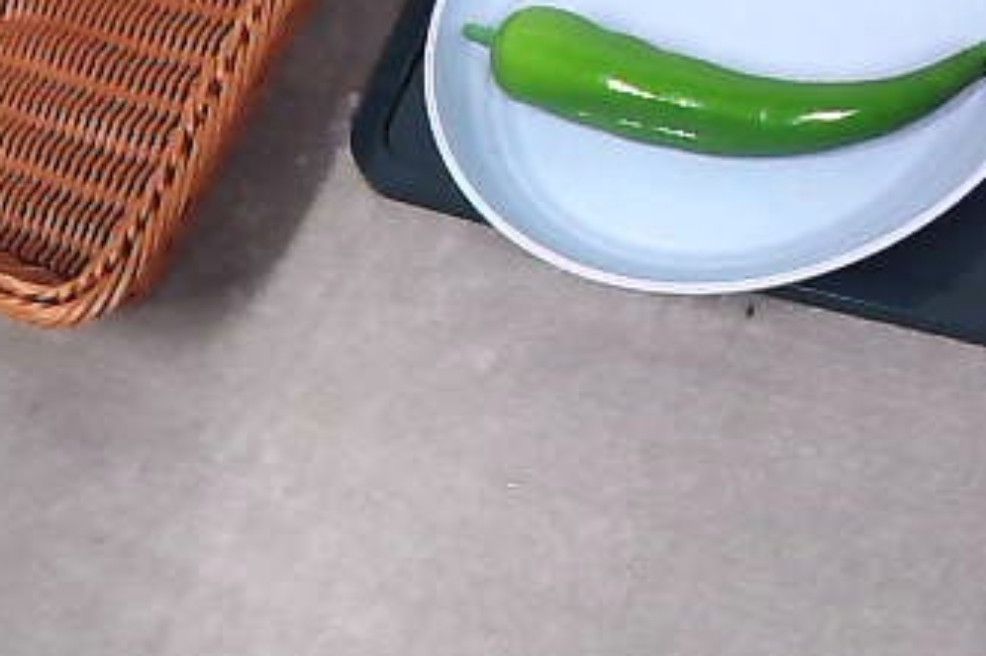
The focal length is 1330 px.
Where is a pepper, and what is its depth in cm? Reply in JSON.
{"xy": [640, 90], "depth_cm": 43.5}
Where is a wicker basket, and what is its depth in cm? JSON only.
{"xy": [7, 140], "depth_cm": 54.8}
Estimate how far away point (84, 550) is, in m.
0.49
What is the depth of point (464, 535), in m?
0.44
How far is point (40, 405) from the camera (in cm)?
51.7
